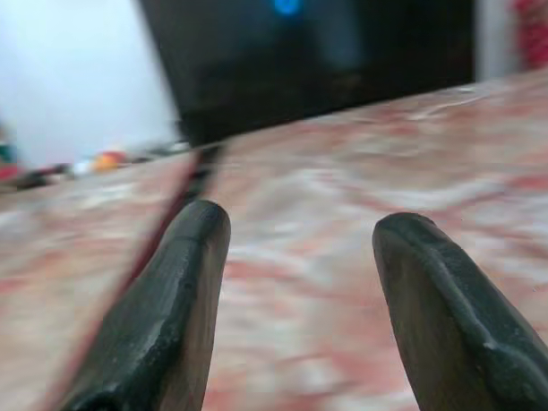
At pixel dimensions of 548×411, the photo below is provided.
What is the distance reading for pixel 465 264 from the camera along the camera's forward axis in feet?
0.232

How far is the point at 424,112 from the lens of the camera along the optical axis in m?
0.723

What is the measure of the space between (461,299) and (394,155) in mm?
499

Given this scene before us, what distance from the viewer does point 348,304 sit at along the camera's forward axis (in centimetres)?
28.0

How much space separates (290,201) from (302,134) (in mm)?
375

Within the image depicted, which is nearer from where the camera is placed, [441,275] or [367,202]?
[441,275]

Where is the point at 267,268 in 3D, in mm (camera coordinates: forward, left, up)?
(347, 6, -60)

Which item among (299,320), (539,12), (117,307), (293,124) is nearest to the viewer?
(117,307)

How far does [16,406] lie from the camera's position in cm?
27.5

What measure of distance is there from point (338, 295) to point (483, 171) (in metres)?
0.261

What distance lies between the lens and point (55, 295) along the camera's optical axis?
16.27 inches

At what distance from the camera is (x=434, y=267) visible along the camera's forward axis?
71 mm

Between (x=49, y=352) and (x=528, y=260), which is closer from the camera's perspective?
(x=528, y=260)

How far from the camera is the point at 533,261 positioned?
27.5cm

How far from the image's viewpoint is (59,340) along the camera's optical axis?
33.6 cm

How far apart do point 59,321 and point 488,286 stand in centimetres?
40.5

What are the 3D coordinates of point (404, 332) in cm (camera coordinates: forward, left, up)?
(8.6, -3.1, -3.0)

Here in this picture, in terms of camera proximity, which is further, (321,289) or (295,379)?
(321,289)

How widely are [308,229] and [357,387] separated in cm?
19.9

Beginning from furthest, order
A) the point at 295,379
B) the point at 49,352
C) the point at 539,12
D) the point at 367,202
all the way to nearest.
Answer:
the point at 539,12, the point at 367,202, the point at 49,352, the point at 295,379

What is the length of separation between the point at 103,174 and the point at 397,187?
0.736 meters

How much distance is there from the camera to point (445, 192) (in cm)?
39.8

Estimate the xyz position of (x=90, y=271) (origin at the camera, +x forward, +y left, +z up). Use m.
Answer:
(0.444, 0.225, -0.081)
